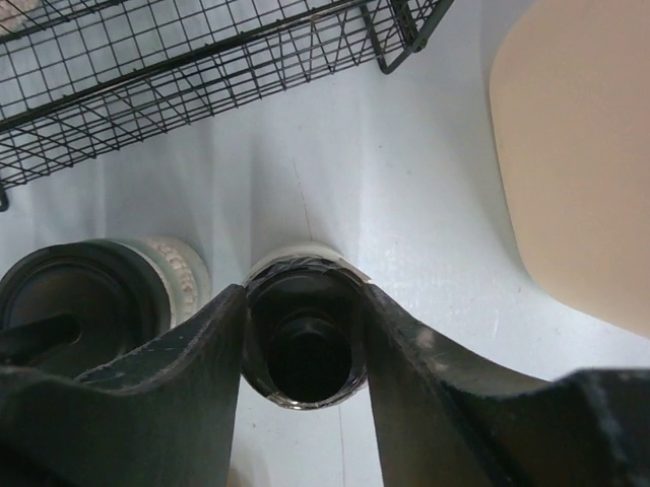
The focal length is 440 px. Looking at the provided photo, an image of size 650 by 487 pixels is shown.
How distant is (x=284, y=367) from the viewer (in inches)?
5.01

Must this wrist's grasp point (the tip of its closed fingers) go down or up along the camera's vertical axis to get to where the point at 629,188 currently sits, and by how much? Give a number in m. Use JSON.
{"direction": "up", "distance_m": 0.038}

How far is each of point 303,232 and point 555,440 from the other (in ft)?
0.752

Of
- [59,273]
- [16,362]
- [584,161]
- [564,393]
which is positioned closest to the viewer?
[564,393]

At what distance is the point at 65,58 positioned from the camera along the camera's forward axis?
0.829 feet

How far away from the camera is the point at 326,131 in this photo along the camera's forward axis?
0.267 meters

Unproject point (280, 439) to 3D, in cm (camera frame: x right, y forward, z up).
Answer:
(-2.8, 27.2, -12.3)

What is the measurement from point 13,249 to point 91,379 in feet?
0.797

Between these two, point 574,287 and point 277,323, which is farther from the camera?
point 574,287

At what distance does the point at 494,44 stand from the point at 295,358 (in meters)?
0.240

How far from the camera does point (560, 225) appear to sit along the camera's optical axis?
0.715 ft

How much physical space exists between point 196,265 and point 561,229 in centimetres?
19.1

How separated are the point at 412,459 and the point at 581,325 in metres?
0.246

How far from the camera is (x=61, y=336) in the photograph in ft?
0.466

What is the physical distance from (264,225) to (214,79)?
92 mm

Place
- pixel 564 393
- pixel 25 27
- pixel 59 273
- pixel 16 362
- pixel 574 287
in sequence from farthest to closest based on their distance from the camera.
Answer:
pixel 25 27, pixel 574 287, pixel 59 273, pixel 16 362, pixel 564 393

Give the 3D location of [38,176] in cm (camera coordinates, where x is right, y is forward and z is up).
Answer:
(-17.5, 25.6, 4.1)

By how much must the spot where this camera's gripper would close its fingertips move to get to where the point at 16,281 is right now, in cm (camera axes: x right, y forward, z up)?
(-10.5, 0.4, 0.4)

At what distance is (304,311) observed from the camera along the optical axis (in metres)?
0.142

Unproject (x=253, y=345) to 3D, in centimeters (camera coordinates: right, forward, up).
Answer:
(-2.4, 14.6, -3.4)

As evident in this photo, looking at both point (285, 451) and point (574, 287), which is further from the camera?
point (285, 451)

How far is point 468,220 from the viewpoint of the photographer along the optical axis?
274mm

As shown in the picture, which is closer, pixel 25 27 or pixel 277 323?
pixel 277 323

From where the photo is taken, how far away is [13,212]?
0.841 ft

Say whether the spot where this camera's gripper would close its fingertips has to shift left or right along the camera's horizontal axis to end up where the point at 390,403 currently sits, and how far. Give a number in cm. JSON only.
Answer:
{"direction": "right", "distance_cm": 2.3}

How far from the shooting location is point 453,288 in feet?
0.902

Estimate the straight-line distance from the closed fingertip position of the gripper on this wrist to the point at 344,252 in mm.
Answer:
123
